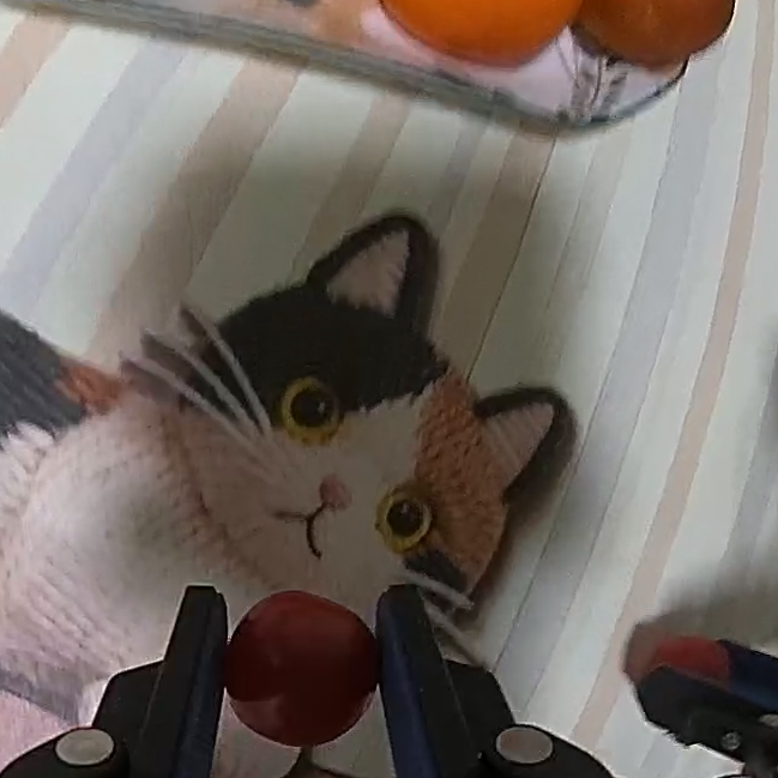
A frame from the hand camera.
If the image were rotated 90 degrees clockwise, would the small red cherry tomato at column 300, row 668 be below or above the knitted-look calico cat at column 4, row 488?
=> below
When a scanner sweeps this picture from top to bottom, does it reach the small red cherry tomato at column 300, row 668 later than the knitted-look calico cat at column 4, row 488?
=> yes
To check whether a tray fits between them, you run a ruler from the small red cherry tomato at column 300, row 668 toward the knitted-look calico cat at column 4, row 488. Which way in the picture does it point, right or left?
=> left
